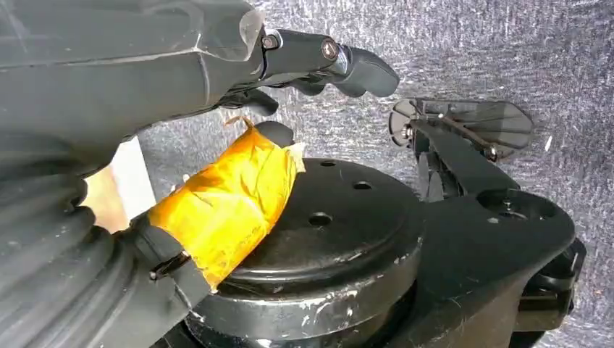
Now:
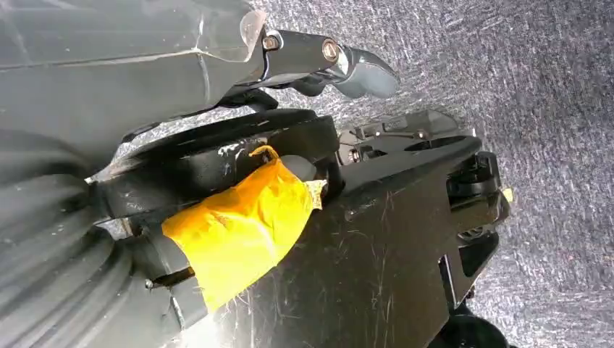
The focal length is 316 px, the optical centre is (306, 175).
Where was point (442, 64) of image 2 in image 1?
[545, 53]
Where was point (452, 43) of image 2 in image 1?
[570, 29]
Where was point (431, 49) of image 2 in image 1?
[539, 31]
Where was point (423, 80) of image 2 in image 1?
[514, 66]
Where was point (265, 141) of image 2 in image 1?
moved
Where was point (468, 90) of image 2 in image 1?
[564, 92]
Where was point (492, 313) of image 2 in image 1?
hidden
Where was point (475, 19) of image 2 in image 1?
out of view
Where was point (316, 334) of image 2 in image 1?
out of view
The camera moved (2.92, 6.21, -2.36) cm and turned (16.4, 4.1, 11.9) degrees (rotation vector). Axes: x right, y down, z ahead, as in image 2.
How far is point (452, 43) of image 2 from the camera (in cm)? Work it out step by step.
In image 1: (570, 29)
Lens distortion: small
Corrected for the turn = (570, 29) rotated by (-16.4, -4.1, -11.9) degrees = (489, 92)
Parallax in y = 92 - 43 = 49 px
Pixels from centre = 92 - 175 = -83 px
Depth = (focal length * move down - pixels from centre * move ahead) / parallax = (316 * 6.21 - (-83) * (-2.36)) / 49 = (1962.36 - 195.88) / 49 = 1766.48 / 49 = 36.1 cm
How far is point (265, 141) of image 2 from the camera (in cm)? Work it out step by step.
In image 1: it moved, so can't triangulate
Estimated depth ≈ 9.7 cm
